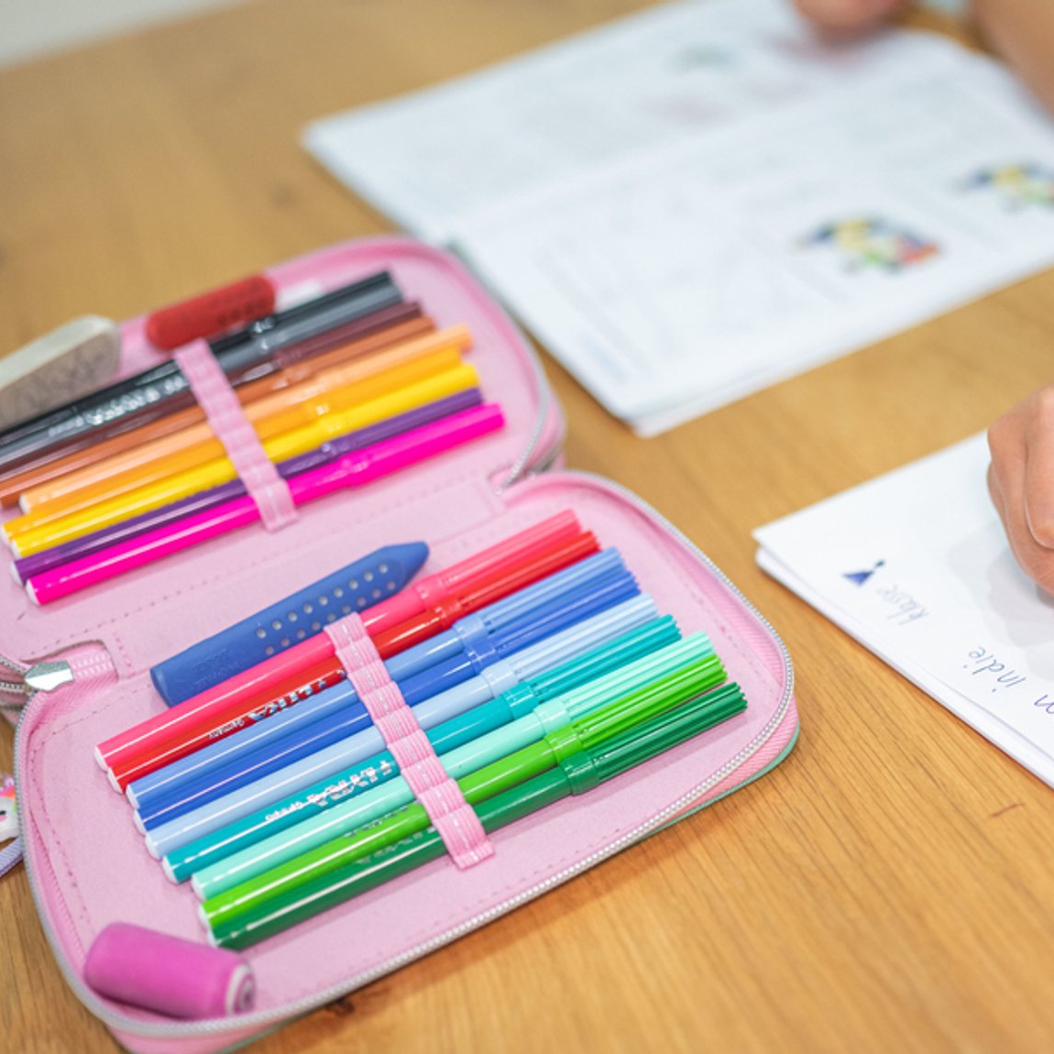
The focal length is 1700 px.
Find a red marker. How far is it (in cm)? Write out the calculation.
Position in the image: (319, 659)
Opposite edges: (105, 767), (589, 532)
Size in pixels = √((589 − 105)² + (767 − 532)²) = 538 px
True size ≈ 12.8 cm
Depth = focal length × true size ÷ size in pixels = 1700 × 12.8 ÷ 538 = 40.4 cm
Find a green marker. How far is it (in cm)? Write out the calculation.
Position in the image: (487, 813)
Opposite edges: (216, 944), (741, 697)
Size in pixels = √((741 − 216)² + (944 − 697)²) = 580 px
True size ≈ 12.8 cm
Depth = focal length × true size ÷ size in pixels = 1700 × 12.8 ÷ 580 = 37.5 cm
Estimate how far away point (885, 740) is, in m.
0.400
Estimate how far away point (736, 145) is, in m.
0.639
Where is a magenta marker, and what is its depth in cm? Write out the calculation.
Position in the image: (252, 512)
Opposite edges: (27, 591), (499, 411)
Size in pixels = √((499 − 27)² + (591 − 411)²) = 505 px
True size ≈ 13.3 cm
Depth = focal length × true size ÷ size in pixels = 1700 × 13.3 ÷ 505 = 44.8 cm
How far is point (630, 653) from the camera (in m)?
0.398
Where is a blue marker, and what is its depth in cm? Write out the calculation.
Position in the image: (435, 713)
Opposite edges: (150, 848), (668, 620)
Size in pixels = √((668 − 150)² + (848 − 620)²) = 566 px
True size ≈ 13.1 cm
Depth = focal length × true size ÷ size in pixels = 1700 × 13.1 ÷ 566 = 39.3 cm
